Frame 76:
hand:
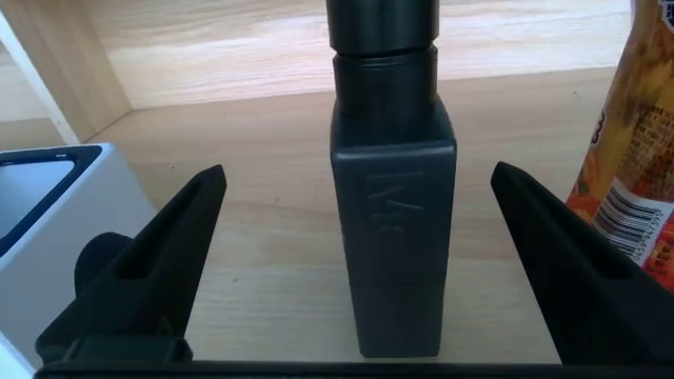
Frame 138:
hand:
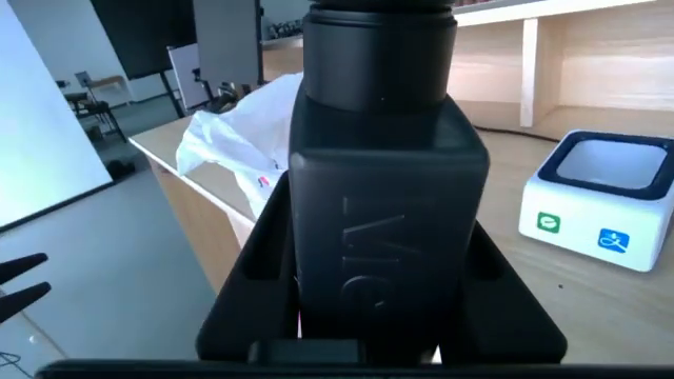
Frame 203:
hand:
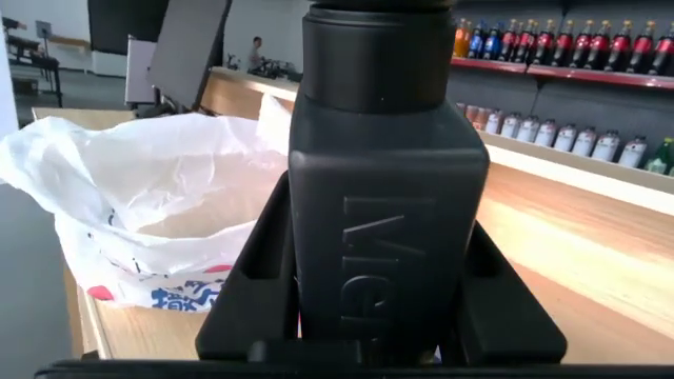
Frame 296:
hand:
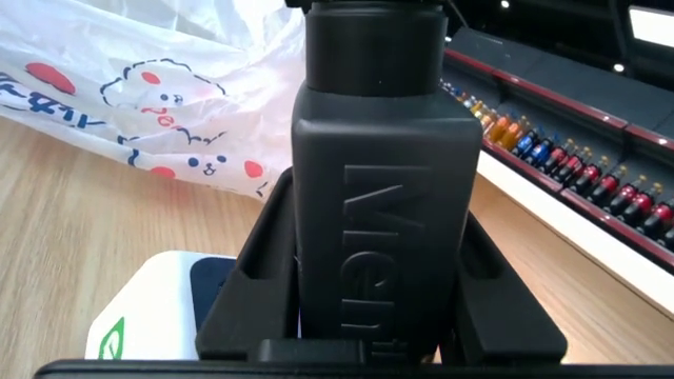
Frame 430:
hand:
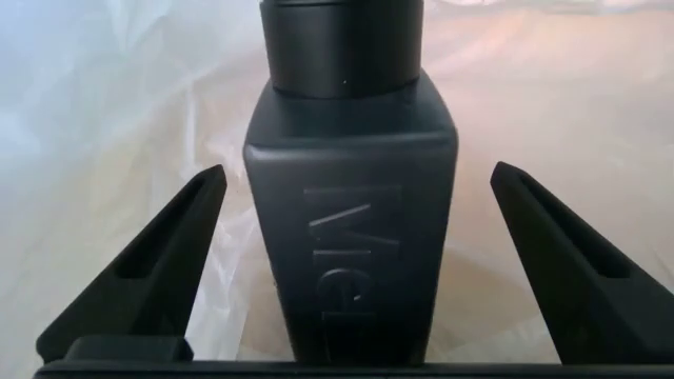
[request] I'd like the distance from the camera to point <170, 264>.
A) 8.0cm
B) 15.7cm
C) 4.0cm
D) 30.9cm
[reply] A
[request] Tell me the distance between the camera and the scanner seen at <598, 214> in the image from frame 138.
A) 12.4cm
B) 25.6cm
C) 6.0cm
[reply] B
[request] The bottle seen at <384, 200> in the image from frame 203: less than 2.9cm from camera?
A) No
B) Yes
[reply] A
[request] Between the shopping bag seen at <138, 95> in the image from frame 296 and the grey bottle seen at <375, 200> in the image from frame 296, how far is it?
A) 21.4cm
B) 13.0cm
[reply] A
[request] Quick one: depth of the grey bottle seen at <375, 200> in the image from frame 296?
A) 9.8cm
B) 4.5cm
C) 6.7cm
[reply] C
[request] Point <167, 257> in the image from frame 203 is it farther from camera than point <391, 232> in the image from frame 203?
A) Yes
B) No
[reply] A
